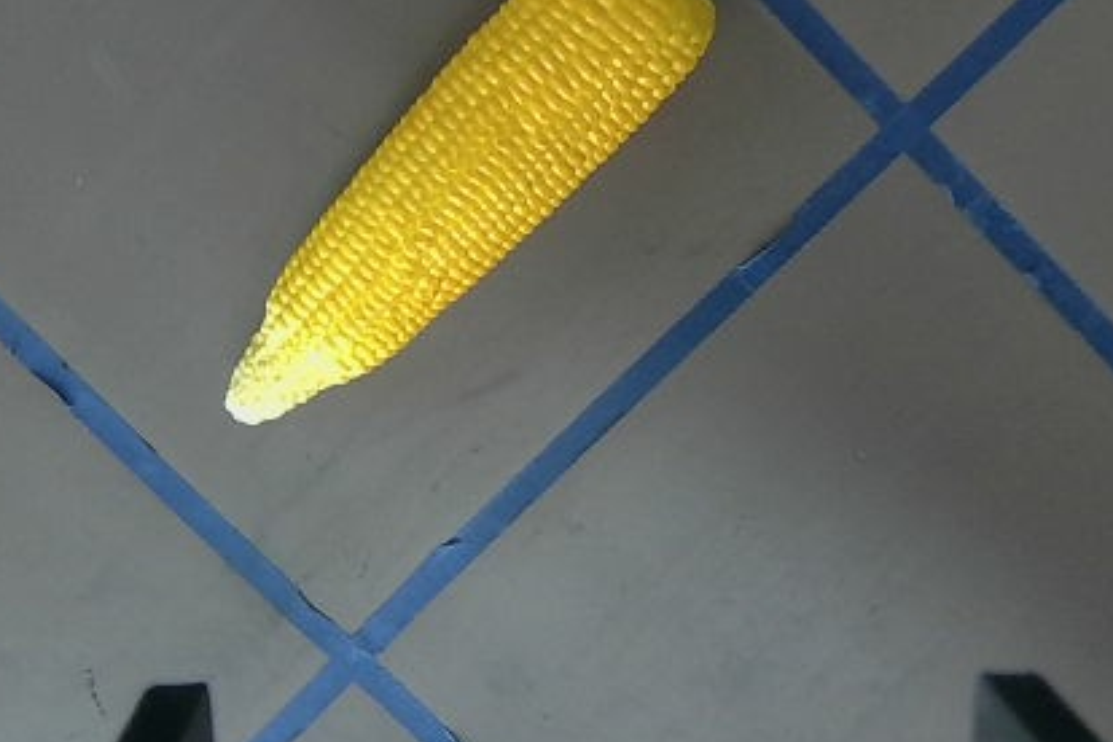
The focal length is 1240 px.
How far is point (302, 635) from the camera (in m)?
0.40
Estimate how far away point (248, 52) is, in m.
0.38
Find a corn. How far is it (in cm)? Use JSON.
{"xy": [600, 33], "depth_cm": 32.7}
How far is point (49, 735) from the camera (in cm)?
40.8
